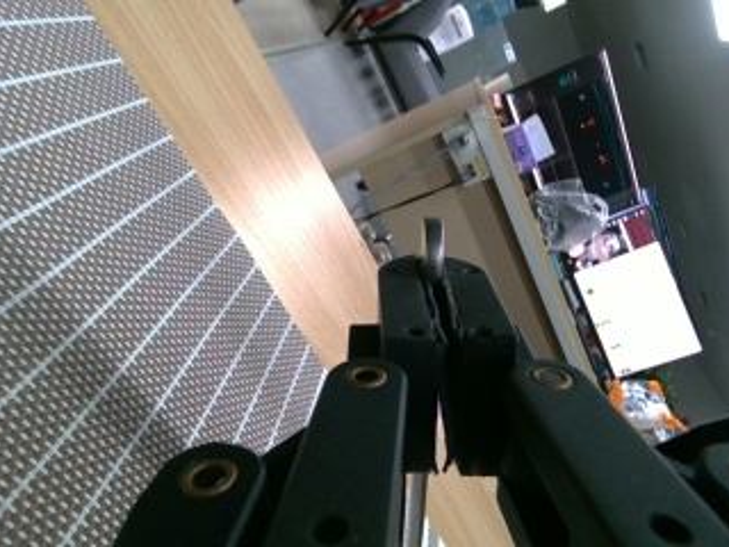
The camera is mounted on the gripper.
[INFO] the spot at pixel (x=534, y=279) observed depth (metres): 1.544
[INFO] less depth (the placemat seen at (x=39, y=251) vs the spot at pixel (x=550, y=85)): placemat seen at (x=39, y=251)
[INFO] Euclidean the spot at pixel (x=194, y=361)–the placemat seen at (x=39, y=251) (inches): 1.9
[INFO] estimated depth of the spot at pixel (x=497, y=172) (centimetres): 140.2
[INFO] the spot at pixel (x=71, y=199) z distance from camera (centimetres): 12.1
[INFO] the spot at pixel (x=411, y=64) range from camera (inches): 150.4
